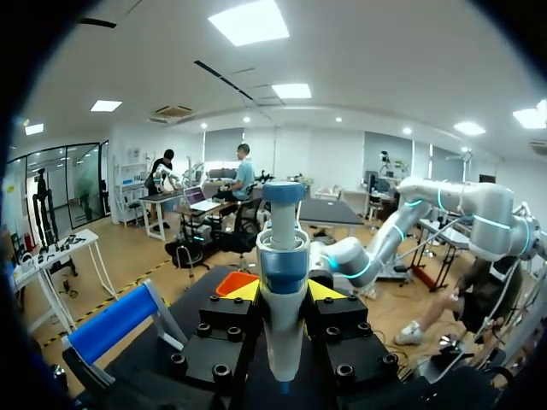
<question>Tell me the distance from the viewpoint to point 402,171. (in m) Leave out the unit.</question>
<answer>2.0</answer>
<question>Find how much deeper point 311,140 is than point 326,104 in this image. (in m) Leave out the unit.</question>
<answer>1.7</answer>
<question>What's the range from the camera to point 314,236? (in m) Leave out the unit.</question>
<answer>2.6</answer>
<question>For point 320,221 and point 134,218, whose distance to the camera is larger?</question>
<answer>point 134,218</answer>
<question>From the camera, how far is point 200,299? (in m) Leave out the unit.</question>
<answer>0.6</answer>
<question>What is the direct line distance between point 134,218 and point 402,171? (in m) Leave out the unit.</question>
<answer>5.5</answer>
